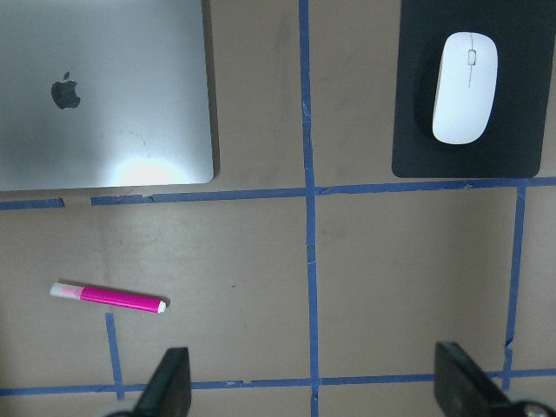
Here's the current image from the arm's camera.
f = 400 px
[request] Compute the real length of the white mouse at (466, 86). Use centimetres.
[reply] ~11.2 cm
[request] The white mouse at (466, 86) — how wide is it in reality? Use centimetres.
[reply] ~6.0 cm
